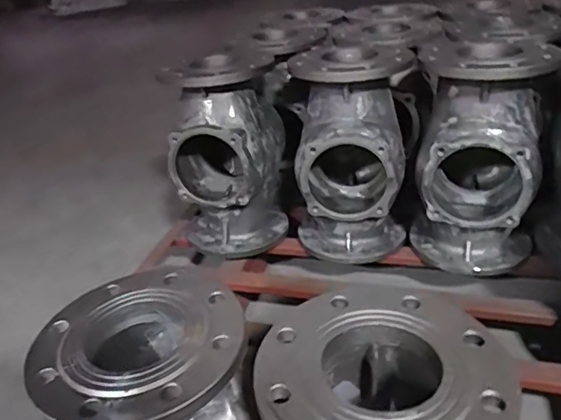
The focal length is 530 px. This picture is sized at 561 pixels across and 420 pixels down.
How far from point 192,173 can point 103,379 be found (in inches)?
27.74

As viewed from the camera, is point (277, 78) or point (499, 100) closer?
point (499, 100)

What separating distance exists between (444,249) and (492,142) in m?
0.23

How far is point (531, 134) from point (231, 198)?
20.59 inches

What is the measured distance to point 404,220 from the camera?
3.606 ft

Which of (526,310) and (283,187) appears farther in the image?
(283,187)

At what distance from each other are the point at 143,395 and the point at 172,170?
641 millimetres

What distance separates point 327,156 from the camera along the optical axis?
1.08m

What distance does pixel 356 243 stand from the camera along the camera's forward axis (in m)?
1.02

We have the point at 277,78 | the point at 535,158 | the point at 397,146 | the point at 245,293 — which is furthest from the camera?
the point at 277,78

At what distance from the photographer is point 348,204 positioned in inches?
42.17

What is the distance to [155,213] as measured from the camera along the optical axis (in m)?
1.73

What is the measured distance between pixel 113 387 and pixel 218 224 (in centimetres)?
63.3

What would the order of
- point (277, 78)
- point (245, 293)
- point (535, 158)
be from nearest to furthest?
point (535, 158), point (245, 293), point (277, 78)

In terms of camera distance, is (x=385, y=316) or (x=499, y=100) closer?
(x=385, y=316)

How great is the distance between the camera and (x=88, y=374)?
1.556 feet

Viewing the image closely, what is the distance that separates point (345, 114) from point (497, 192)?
322mm

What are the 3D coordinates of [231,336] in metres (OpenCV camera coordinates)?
(-0.048, 0.123, 0.509)

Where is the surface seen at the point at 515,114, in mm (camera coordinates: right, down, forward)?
(372, -152, 851)

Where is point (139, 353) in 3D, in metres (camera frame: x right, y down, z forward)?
(-0.162, 0.165, 0.596)

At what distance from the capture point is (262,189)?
103.8 centimetres

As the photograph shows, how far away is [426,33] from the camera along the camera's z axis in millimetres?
1060

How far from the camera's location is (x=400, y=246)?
1039 mm
